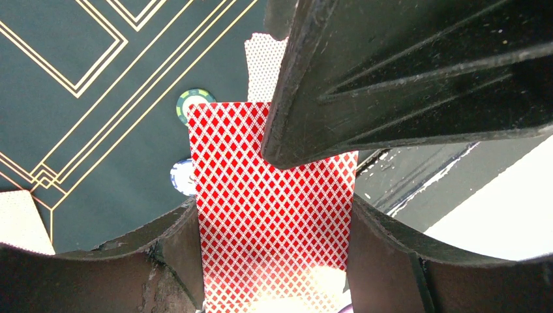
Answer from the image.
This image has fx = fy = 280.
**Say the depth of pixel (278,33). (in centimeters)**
About 15.1 centimeters.

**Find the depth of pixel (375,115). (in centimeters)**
About 8.0 centimeters.

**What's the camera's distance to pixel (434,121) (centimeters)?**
About 7.6 centimeters.

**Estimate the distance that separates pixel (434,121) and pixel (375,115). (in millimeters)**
About 16 millimeters.

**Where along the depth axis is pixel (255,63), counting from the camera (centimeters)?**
About 28.2 centimeters.

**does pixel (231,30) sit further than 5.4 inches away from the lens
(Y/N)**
Y.

